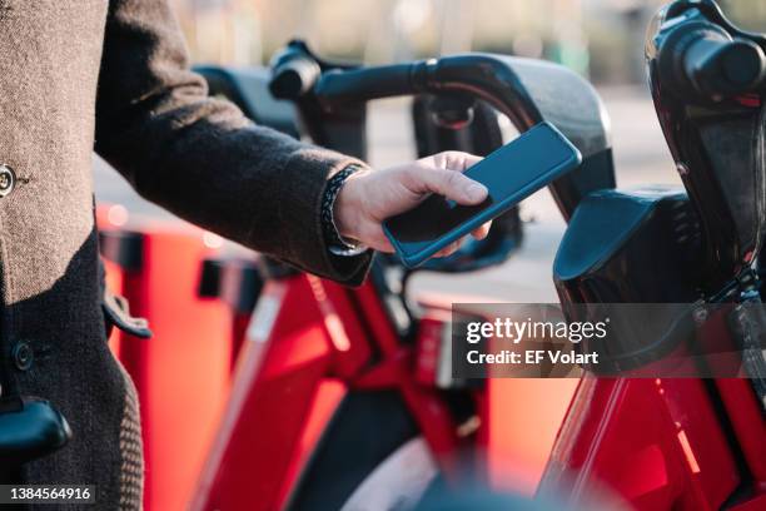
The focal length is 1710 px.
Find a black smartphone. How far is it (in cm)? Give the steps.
Pixel: (503, 193)
Edge pixels: (396, 248), (568, 140)
Apparent size = √((568 − 396)² + (248 − 140)²) = 203 px
Actual size ≈ 15.0 cm
Distance from the camera = focal length × actual size ÷ apparent size = 1710 × 15.0 ÷ 203 = 126.4 cm
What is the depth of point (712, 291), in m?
1.301
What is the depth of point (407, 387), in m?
2.128
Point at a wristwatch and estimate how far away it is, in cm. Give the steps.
Pixel: (329, 216)
Edge pixels: (337, 173), (339, 254)
Apparent size = √((339 − 337)² + (254 − 173)²) = 81 px
Actual size ≈ 7.0 cm
Distance from the camera = focal length × actual size ÷ apparent size = 1710 × 7.0 ÷ 81 = 147.8 cm
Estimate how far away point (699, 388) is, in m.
1.309
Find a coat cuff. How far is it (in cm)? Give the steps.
Pixel: (309, 216)
Edge pixels: (299, 149), (329, 278)
Apparent size = √((329 − 299)² + (278 − 149)²) = 132 px
Actual size ≈ 11.4 cm
Distance from the camera = focal length × actual size ÷ apparent size = 1710 × 11.4 ÷ 132 = 147.7 cm
